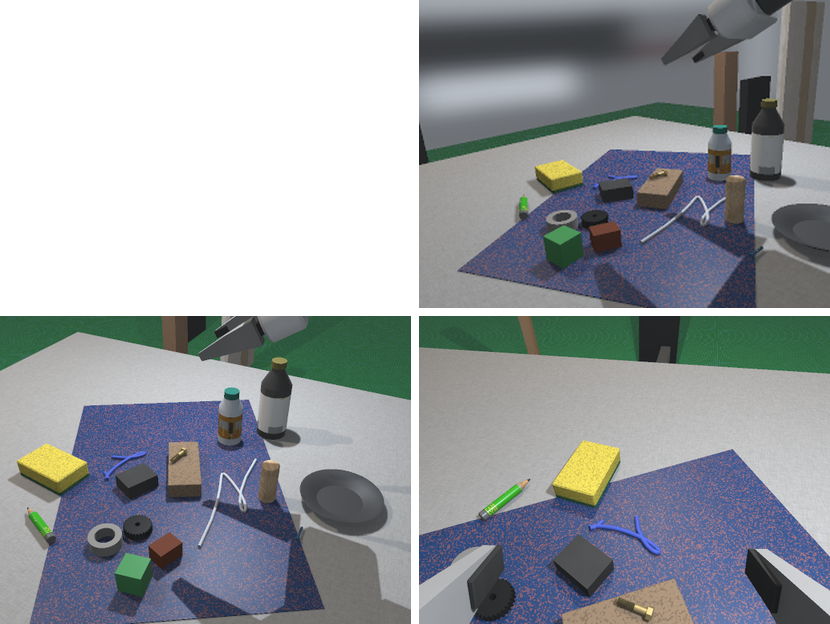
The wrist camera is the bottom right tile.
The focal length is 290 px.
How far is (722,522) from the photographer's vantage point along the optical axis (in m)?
0.424

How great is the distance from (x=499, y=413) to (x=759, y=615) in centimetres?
60.7

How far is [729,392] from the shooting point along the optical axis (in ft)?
2.189

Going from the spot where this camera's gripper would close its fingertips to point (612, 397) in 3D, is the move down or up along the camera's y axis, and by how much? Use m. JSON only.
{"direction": "up", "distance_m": 0.205}

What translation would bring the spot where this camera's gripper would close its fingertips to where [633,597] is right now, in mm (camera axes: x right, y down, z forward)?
(10, 108, 210)

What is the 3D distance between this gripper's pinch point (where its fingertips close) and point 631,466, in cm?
39.8

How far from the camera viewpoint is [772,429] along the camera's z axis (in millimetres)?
568

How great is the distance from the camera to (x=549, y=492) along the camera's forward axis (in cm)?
47.8

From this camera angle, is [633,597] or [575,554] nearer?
[633,597]

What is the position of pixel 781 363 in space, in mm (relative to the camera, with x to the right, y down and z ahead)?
(1325, -900, 2453)

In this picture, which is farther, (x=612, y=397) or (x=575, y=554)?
(x=612, y=397)

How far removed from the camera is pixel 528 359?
82.4 cm

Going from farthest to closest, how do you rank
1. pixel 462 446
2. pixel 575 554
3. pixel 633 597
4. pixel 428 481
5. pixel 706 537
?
pixel 462 446 > pixel 428 481 > pixel 706 537 > pixel 575 554 > pixel 633 597

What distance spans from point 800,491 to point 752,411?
22.0cm

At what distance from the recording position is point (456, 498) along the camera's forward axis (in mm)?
477

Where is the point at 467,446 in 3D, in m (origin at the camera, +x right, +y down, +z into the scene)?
(-0.308, -0.046, 0.567)

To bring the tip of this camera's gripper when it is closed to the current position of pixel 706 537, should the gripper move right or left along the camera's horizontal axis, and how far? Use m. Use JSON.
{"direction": "right", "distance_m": 0.115}

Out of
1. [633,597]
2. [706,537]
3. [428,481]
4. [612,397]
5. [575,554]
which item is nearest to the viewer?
[633,597]

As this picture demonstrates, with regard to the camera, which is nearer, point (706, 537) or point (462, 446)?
point (706, 537)

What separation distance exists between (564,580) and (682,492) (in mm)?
222

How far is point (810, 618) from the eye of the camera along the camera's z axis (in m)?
0.079

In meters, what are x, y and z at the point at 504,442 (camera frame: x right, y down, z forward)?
(-0.238, -0.054, 0.571)

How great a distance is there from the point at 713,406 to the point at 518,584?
0.505 metres

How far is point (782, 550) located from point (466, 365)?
87.6 centimetres

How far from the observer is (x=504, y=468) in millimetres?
520

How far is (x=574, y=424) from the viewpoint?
1.979 ft

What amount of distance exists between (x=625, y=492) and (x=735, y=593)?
0.211 metres
